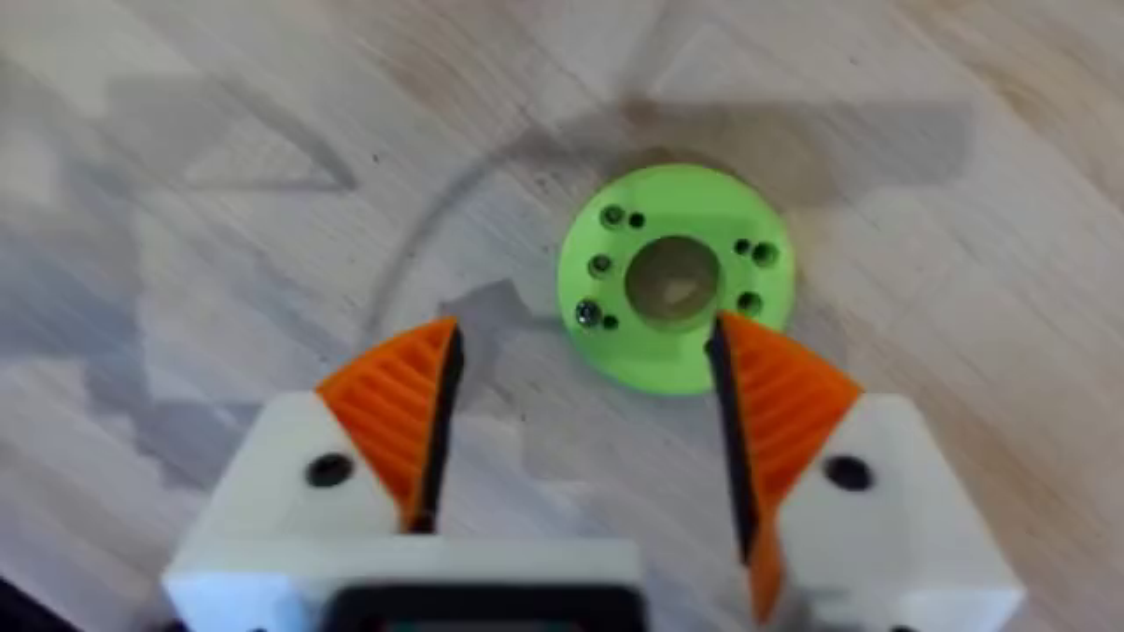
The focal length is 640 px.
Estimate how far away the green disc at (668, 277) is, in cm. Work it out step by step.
Physical size: about 8.8 cm
Opposite edges: (581, 352), (761, 199)
Size in pixels = sqrt((761 - 581)^2 + (352 - 199)^2) = 236 px
Distance = focal length * physical size / size in pixels = 640 * 8.8 / 236 = 23.9 cm
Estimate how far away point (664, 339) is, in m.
0.24
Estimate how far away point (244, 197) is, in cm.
26.3
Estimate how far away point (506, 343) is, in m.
0.27
